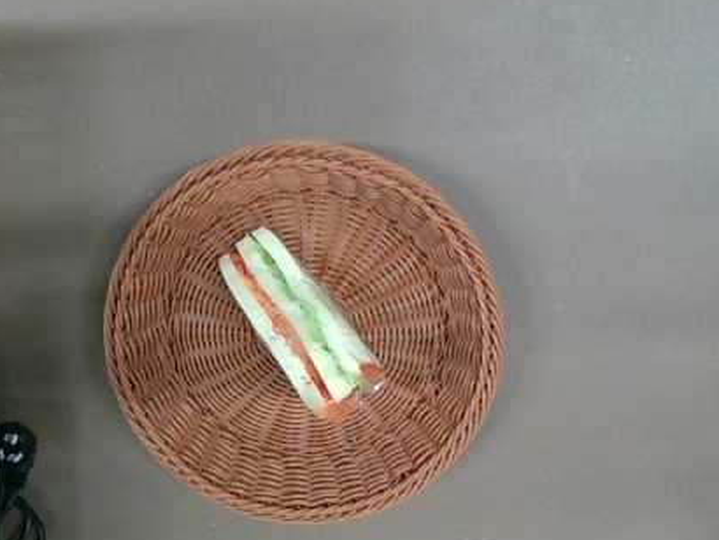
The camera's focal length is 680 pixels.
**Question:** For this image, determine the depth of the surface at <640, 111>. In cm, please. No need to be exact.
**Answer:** 52 cm

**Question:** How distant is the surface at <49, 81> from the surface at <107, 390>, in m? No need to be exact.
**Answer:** 0.24 m

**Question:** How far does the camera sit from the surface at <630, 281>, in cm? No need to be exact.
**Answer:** 55 cm

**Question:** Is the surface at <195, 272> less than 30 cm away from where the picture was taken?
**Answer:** No

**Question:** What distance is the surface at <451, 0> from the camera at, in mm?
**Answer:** 503 mm

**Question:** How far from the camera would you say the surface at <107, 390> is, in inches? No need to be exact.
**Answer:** 22 in

